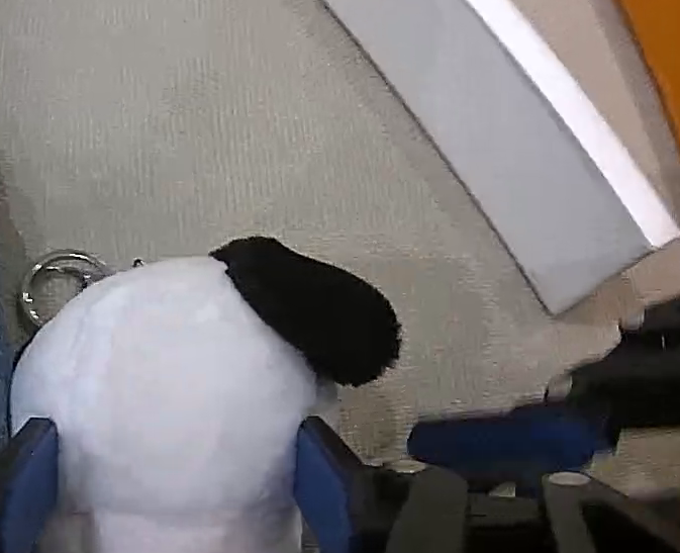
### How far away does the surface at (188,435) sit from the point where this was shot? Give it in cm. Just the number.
13.5

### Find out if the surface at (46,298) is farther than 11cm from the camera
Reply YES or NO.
YES

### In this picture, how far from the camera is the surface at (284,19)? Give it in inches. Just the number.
12.2

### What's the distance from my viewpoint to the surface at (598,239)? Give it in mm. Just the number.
245

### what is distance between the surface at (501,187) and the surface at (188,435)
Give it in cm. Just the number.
17.2

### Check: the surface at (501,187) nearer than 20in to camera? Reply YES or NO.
YES

